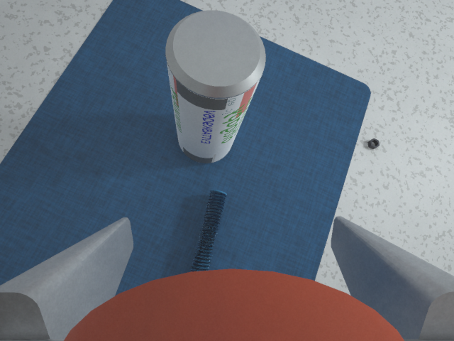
fingertip offset to the can: Left 10mm, then up 59mm, then forward 44mm
end effector lateral offset to the nut: Right 154mm
the bolt side-to-side offset from the jaws: Left 18mm
the bolt depth along approach from the gripper tips: 100mm
TCP lateral offset to the point at (390, 201): Right 163mm
gripper advance to level with the nut: 185mm
